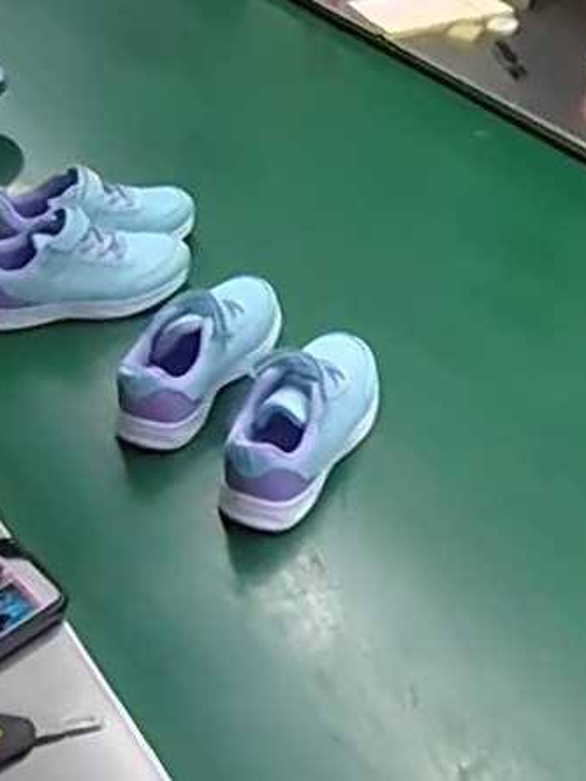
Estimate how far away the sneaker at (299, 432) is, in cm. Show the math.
Opposite edges: (344, 332), (258, 531)
Actual size across the view ≈ 16.7 cm
Size in pixels = √((344 - 258)² + (531 - 332)²) = 217 px
Focal length ≈ 1030 px
Distance = focal length × actual size / size in pixels = 1030 × 16.7 / 217 = 79.3 cm
